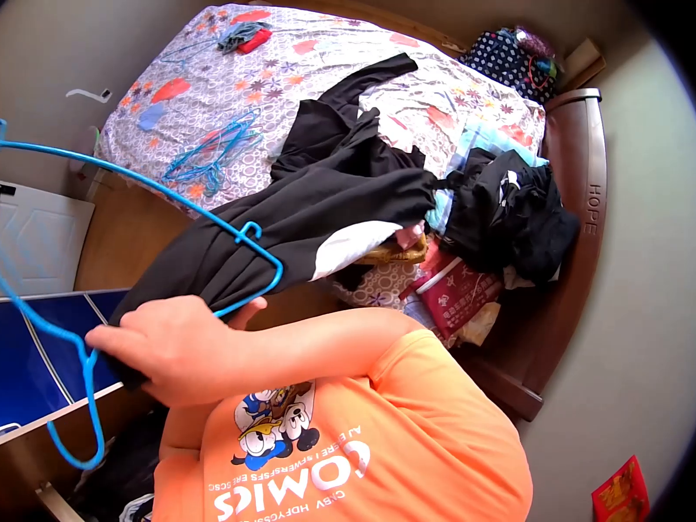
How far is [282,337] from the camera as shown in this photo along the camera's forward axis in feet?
0.737

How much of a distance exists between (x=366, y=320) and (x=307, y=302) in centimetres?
123.3

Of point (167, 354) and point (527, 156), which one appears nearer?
point (167, 354)

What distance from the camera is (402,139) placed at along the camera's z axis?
0.827 metres

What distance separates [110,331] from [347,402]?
0.216m

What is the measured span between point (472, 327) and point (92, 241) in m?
2.127

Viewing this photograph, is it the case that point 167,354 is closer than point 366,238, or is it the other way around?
point 167,354

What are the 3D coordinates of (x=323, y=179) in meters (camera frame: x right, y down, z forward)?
(-0.040, -0.140, 0.443)

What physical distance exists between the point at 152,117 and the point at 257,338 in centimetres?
124.7

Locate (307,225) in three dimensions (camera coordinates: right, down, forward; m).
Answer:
(-0.057, -0.051, 0.378)

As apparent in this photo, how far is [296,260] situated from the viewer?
13.66 inches

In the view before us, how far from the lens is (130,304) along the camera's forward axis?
0.163 m

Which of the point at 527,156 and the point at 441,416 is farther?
the point at 527,156

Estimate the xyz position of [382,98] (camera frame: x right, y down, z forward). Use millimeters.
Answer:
(147, -612, 876)

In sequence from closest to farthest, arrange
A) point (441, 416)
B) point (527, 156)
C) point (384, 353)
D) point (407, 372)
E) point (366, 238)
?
point (441, 416) → point (407, 372) → point (384, 353) → point (366, 238) → point (527, 156)

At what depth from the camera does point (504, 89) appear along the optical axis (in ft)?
2.832

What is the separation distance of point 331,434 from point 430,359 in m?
0.124

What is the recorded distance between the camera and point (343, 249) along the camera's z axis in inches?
16.88

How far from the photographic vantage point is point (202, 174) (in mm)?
852

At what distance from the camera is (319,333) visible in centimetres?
24.7

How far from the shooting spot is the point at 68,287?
1.188 m

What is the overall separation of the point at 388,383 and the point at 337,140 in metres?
0.762

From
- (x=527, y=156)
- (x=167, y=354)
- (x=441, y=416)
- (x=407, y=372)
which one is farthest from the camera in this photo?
(x=527, y=156)
